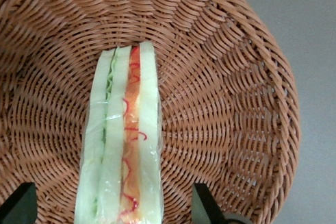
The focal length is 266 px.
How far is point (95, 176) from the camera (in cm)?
16.1
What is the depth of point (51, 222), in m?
0.27
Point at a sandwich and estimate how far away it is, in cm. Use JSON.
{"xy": [120, 160], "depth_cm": 16.5}
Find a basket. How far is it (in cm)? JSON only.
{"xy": [237, 71], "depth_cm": 22.9}
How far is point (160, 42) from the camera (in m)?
0.24
